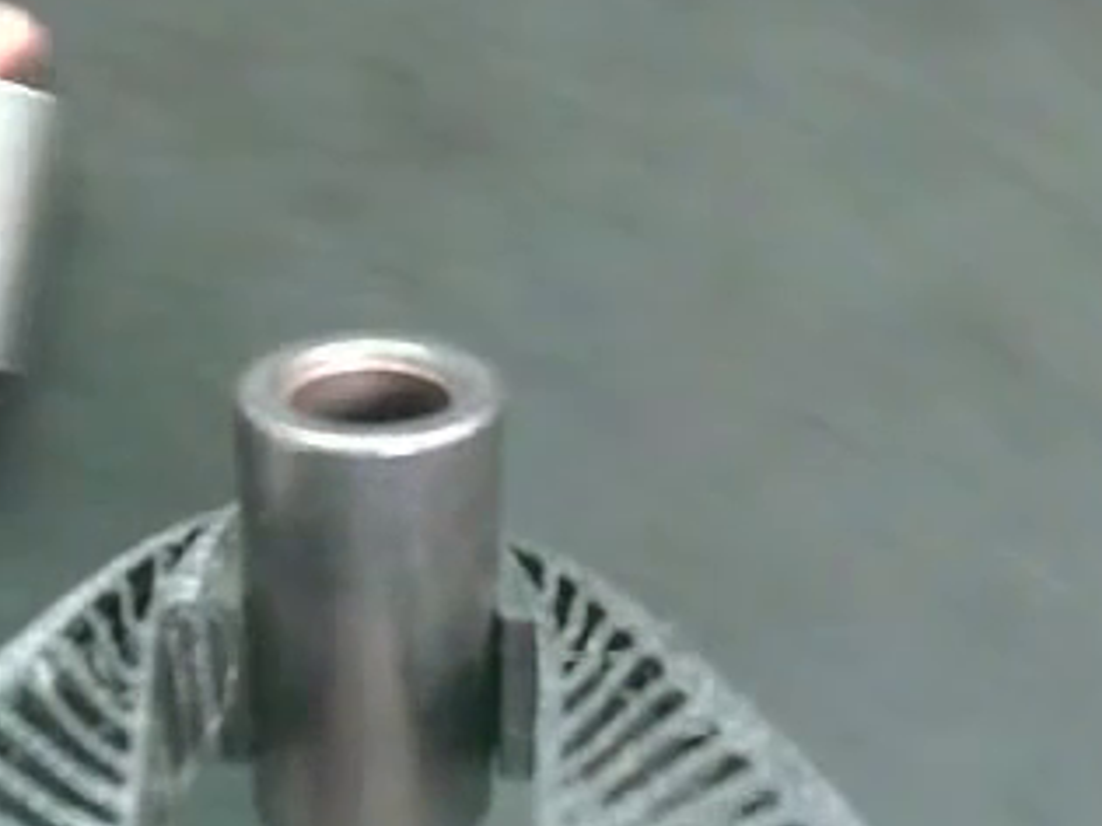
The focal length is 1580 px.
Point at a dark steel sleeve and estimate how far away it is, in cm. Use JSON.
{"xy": [369, 467], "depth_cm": 10.4}
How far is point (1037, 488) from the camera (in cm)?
18.1
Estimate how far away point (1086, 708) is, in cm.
17.0
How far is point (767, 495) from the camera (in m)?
0.182
